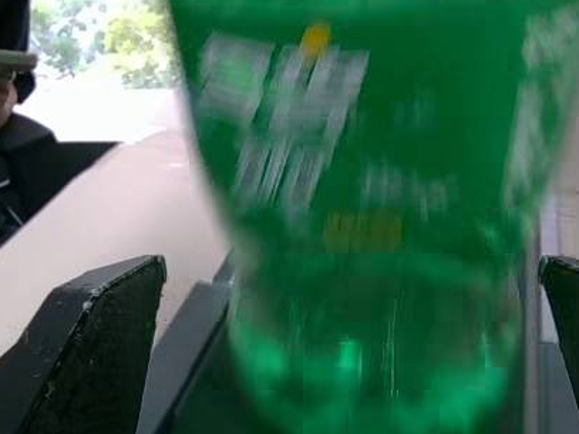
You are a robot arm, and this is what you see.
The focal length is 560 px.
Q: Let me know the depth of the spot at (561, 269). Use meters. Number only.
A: 0.093
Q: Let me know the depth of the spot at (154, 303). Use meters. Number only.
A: 0.096
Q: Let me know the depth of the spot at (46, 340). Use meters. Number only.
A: 0.066
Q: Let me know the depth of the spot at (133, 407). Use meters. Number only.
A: 0.082
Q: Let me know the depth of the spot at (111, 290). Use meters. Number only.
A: 0.078
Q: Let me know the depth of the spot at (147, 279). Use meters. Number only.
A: 0.093
